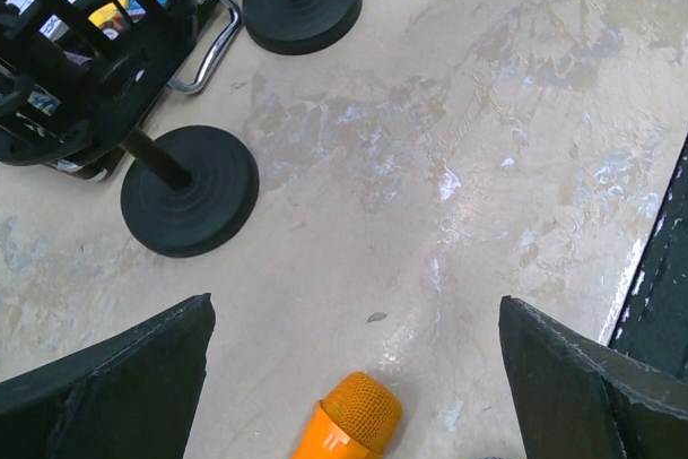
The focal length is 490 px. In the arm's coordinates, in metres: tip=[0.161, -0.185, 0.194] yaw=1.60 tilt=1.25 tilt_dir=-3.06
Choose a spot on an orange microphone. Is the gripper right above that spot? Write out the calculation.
Orange microphone: pixel (339, 440)
Going straight down, the gripper lands at: (408, 372)
Error right in the image ≈ -0.034 m
Error up in the image ≈ -0.040 m
Image right, in the arm's axes = (cos(yaw), sin(yaw)) = (cos(1.60), sin(1.60)) = (-0.029, 1.000)
Image up, in the arm's axes = (-sin(yaw), cos(yaw)) = (-1.000, -0.029)
Move = error right × image right + error up × image up = -0.034 × (-0.029, 1.000) + (-0.040) × (-1.000, -0.029) = (0.041, -0.033) m
New position = tip + move = (0.161, -0.185) + (0.041, -0.033) = (0.202, -0.218) m
Length of the move = √(0.041² + (-0.033)²) = 0.053 m
Lined up (within 0.02 m)? 0.053 ≥ 0.02, so no
